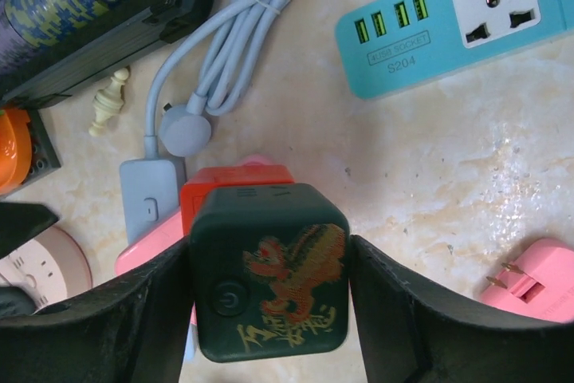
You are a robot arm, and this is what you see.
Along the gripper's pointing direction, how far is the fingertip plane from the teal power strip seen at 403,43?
Still 10.0 cm.
